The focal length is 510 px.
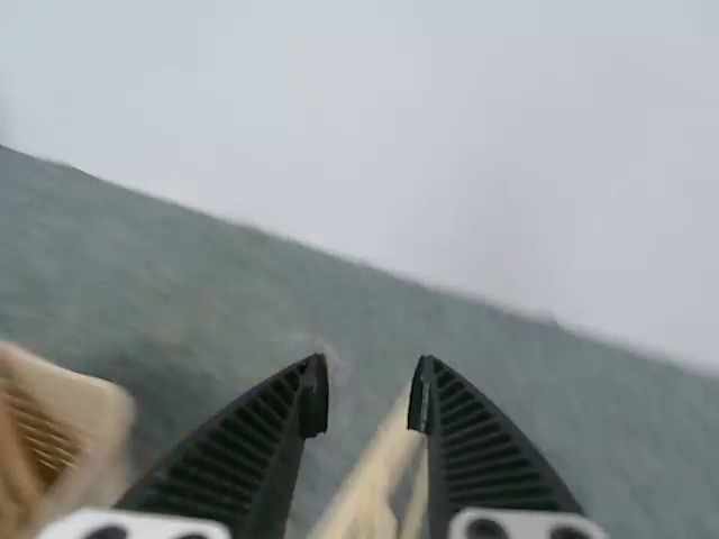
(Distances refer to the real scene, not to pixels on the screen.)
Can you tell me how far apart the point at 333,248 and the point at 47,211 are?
25.6cm

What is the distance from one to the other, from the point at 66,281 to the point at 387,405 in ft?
0.901

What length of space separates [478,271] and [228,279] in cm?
22.7

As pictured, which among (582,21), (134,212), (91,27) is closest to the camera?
(582,21)

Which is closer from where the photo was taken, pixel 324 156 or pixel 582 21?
pixel 582 21

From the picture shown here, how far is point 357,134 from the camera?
0.404 metres

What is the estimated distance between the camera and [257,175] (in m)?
0.451

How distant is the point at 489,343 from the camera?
45.2 centimetres

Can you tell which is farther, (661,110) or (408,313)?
(408,313)

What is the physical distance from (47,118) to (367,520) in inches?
16.89

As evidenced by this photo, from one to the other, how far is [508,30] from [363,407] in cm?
28.1

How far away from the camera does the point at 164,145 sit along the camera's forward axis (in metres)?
0.449

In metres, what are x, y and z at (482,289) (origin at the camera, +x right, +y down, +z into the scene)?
(0.123, 0.022, 0.488)

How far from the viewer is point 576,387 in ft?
1.443

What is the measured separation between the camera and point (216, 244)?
0.467 m

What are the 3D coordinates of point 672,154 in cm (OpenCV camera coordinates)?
(22.2, -7.8, 35.8)

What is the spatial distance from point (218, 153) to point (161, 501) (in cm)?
39.8

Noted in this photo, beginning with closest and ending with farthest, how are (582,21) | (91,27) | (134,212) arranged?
(582,21) → (91,27) → (134,212)

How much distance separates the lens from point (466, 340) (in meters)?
0.450

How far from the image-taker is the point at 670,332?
0.470m

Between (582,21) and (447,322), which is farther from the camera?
(447,322)

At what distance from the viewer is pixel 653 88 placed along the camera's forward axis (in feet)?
1.085

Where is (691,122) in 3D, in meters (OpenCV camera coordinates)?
(0.224, -0.095, 0.340)
